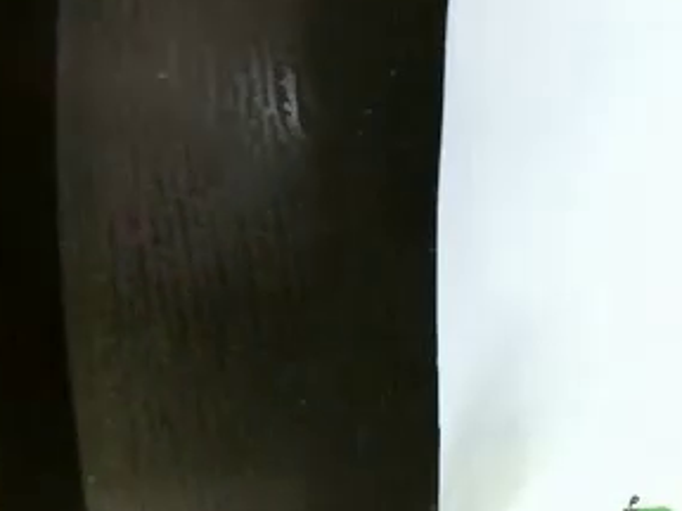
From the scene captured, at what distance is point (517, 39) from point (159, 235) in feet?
0.258

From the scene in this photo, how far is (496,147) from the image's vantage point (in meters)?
0.169

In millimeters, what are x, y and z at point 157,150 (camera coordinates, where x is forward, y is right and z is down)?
(154, -34, -19)

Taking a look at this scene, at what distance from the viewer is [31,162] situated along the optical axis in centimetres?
14.7

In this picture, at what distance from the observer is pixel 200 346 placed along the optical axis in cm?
16.9

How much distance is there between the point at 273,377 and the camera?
175 millimetres

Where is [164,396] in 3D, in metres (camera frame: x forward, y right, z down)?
(0.170, -0.036, 0.028)

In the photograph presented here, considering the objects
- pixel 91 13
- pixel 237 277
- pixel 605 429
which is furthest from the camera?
pixel 605 429

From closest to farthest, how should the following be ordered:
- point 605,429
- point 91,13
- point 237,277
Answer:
point 91,13 → point 237,277 → point 605,429

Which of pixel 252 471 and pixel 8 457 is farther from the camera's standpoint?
pixel 252 471

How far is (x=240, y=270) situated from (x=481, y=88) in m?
0.059

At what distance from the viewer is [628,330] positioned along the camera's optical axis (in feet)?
0.628

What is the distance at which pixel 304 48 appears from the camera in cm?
15.4

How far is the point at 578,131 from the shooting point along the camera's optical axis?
0.565ft

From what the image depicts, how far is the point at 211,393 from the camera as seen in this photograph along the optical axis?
0.173m

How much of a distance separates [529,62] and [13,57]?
9.7 cm

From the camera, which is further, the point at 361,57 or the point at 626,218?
the point at 626,218

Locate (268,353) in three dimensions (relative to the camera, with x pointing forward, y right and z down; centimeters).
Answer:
(17.3, -1.5, 2.0)

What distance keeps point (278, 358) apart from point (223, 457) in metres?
0.025

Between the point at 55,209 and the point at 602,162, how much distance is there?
111mm

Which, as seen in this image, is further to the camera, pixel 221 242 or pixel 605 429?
pixel 605 429

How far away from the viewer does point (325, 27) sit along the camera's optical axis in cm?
15.4

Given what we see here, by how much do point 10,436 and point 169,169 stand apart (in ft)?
0.191
